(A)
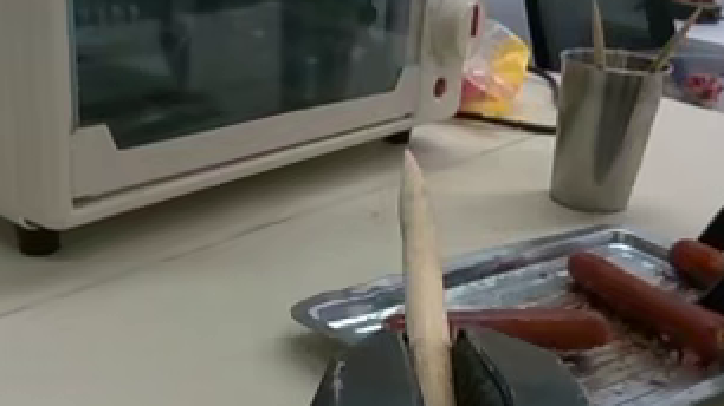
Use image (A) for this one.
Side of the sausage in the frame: right.
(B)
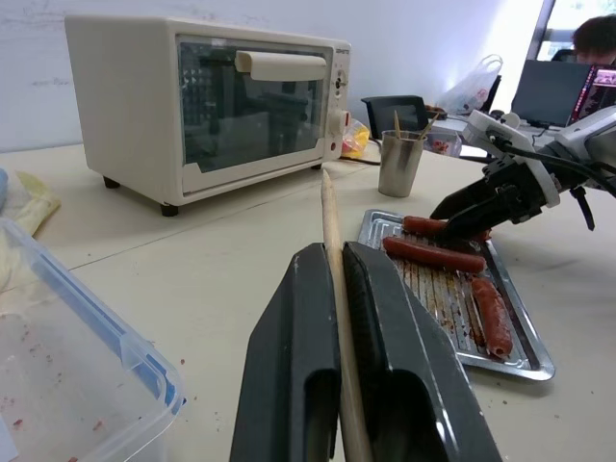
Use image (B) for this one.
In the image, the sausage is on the right.
